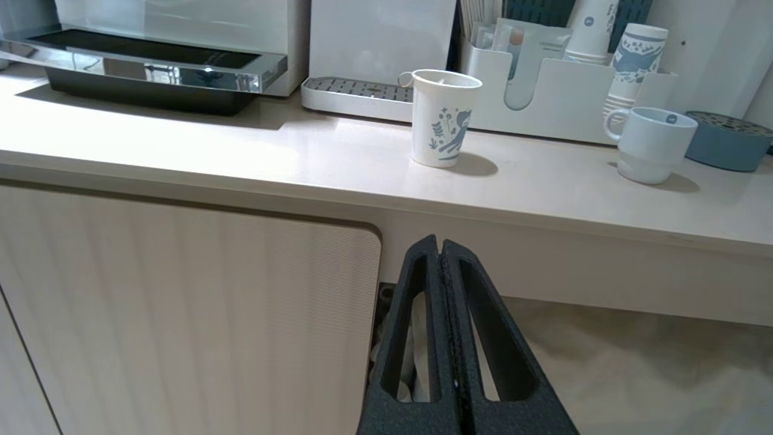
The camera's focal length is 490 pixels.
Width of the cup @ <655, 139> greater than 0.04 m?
yes
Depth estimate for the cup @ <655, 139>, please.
~55.1 cm
